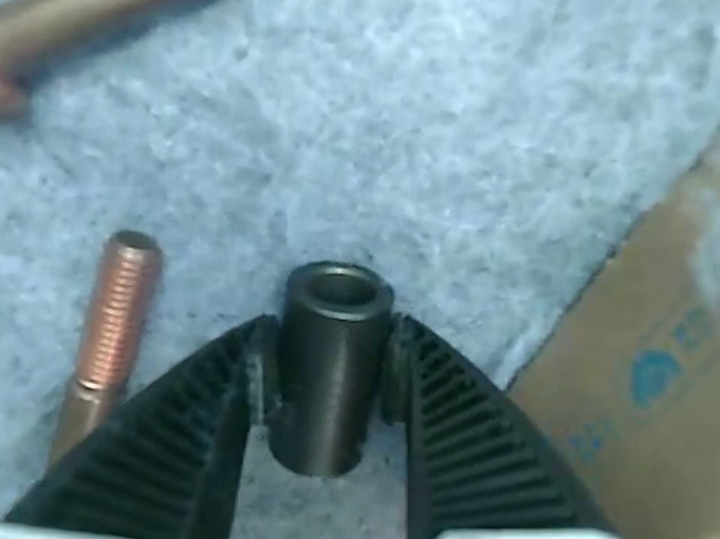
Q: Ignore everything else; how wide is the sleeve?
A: Around 0.018 metres
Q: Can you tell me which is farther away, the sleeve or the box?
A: The sleeve
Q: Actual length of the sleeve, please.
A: Around 0.037 metres
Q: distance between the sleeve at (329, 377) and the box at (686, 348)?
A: Around 0.052 metres
